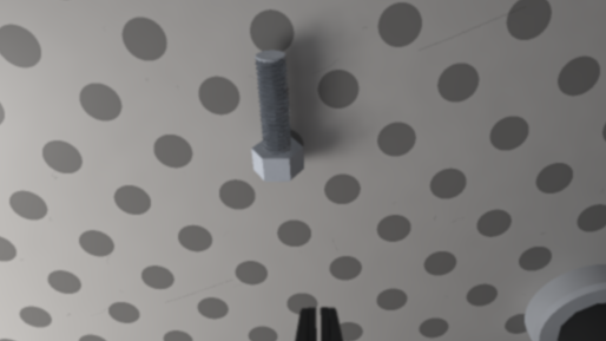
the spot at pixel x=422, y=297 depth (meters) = 0.34
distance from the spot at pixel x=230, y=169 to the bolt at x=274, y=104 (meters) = 0.06
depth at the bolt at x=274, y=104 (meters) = 0.25
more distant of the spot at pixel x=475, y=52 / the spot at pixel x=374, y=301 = spot at pixel x=374, y=301
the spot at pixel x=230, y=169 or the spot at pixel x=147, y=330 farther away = spot at pixel x=147, y=330
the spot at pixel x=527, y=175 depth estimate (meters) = 0.29
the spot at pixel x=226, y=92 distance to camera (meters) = 0.27
